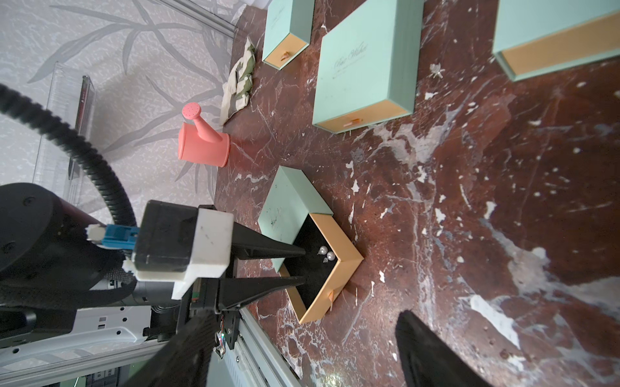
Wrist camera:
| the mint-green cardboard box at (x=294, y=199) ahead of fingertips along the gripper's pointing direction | 15.7 centimeters |
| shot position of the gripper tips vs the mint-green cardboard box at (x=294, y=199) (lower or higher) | lower |
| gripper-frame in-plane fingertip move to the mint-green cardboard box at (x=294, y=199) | 1.2 centimeters to the left, 2.8 centimeters down |
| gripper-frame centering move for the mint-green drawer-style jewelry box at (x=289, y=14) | 2.2 centimeters to the left, 16.4 centimeters up |
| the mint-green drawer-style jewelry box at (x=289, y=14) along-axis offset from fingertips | 31.9 centimeters |
